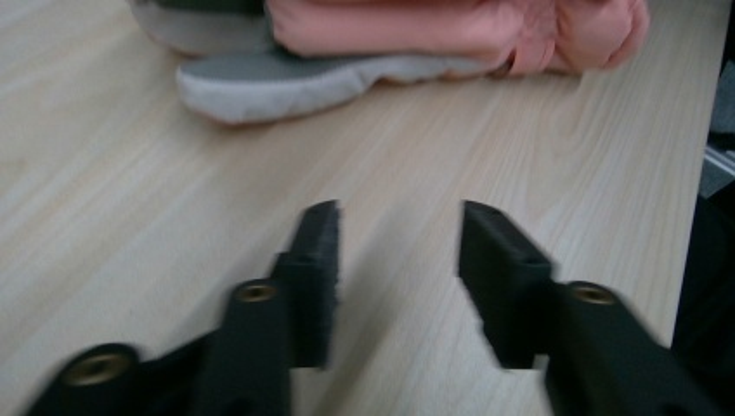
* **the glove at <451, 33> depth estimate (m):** 0.155
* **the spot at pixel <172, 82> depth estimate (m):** 0.155
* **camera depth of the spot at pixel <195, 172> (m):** 0.140
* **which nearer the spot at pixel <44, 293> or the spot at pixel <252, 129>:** spot at pixel <44, 293>
